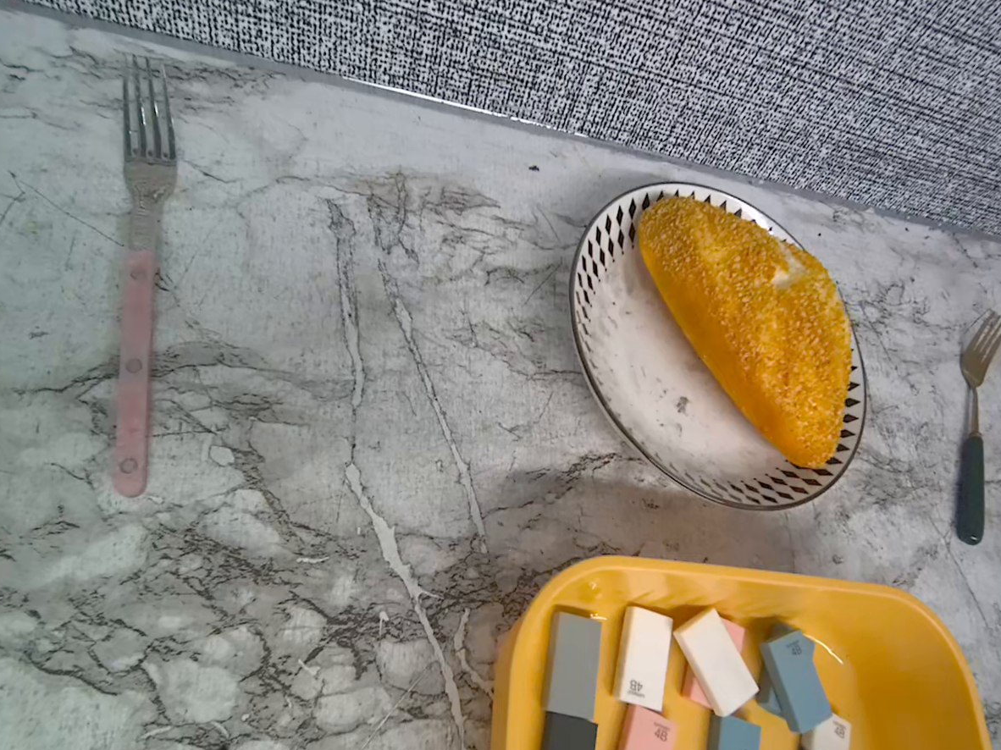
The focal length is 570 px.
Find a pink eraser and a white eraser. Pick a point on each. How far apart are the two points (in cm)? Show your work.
Pink eraser: pixel (649, 733), depth ≈ 27.3 cm
White eraser: pixel (710, 652), depth ≈ 28.5 cm
Gap in the image plane ≈ 4.7 cm
Depth gap = 28.5 - 27.3 = 1.2 cm
Distance = √(gap in the image plane² + depth gap²) = √(4.7² + 1.2²) = 4.9 cm
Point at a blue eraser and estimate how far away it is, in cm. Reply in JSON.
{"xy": [733, 736], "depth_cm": 28.6}
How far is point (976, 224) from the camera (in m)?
0.530
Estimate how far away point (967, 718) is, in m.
0.267
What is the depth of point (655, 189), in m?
0.348
